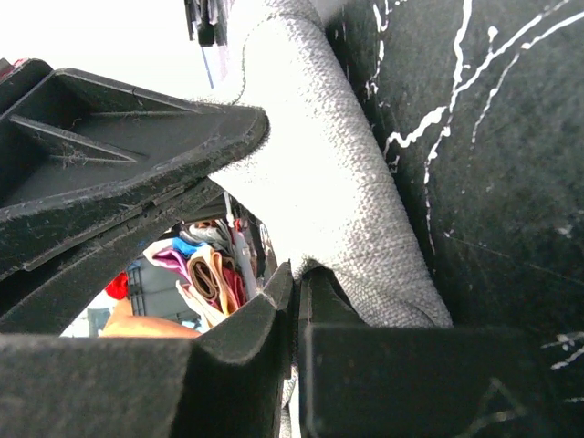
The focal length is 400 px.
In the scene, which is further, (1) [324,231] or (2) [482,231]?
(1) [324,231]

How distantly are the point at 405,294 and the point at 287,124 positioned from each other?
2.05 inches

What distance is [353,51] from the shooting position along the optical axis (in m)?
0.10

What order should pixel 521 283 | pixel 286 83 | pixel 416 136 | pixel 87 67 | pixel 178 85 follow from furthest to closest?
pixel 178 85
pixel 87 67
pixel 286 83
pixel 416 136
pixel 521 283

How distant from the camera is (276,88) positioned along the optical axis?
106 mm

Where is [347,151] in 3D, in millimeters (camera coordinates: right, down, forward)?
(13, -16, 93)

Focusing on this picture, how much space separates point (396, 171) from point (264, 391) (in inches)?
2.27

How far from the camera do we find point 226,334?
0.08m

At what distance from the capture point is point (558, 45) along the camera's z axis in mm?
47

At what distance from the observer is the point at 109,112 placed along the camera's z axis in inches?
5.49

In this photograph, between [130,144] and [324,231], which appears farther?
[130,144]

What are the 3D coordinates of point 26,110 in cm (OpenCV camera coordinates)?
(-8.3, -3.4, 13.0)

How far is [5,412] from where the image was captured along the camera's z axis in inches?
1.21

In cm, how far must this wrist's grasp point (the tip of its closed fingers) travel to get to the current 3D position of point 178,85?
58.1

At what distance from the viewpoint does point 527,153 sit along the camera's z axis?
0.179 ft

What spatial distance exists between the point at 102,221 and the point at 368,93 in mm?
79

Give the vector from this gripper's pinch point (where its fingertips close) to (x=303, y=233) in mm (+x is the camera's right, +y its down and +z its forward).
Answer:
(0, -16, -48)

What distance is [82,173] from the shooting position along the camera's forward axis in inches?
4.79

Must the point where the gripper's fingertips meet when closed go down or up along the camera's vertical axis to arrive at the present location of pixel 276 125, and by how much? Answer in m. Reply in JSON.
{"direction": "up", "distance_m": 0.044}

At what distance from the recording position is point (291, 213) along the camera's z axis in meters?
0.10

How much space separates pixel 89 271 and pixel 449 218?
0.10m

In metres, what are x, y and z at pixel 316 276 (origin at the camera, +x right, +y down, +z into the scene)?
(0.008, 0.018, 0.123)

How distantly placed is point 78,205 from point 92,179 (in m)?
0.01

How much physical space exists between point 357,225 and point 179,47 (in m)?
0.60

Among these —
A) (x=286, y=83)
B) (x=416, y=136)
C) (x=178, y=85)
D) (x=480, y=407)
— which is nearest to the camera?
(x=480, y=407)

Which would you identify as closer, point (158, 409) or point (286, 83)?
point (158, 409)

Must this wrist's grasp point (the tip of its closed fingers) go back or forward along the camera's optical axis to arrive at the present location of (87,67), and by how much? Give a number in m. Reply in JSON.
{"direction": "forward", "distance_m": 0.431}
